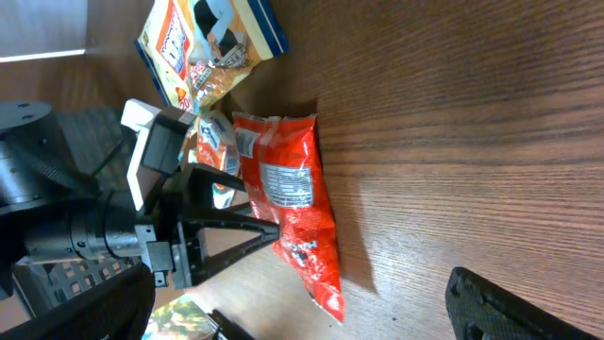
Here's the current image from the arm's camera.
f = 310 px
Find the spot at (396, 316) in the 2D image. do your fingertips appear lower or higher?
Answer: higher
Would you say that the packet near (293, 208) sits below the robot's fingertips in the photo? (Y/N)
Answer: N
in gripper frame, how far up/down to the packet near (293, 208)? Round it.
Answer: 0.05 metres down
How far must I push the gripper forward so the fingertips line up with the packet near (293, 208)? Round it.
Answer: 0.13 metres
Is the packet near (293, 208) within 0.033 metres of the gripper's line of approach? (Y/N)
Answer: N
